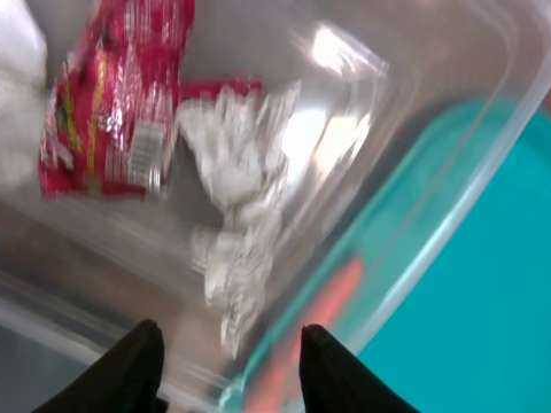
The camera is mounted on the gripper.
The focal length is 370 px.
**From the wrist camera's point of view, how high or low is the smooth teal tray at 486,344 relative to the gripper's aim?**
down: 13 cm

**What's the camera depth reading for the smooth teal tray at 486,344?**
about 26 cm

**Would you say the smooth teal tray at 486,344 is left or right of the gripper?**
right

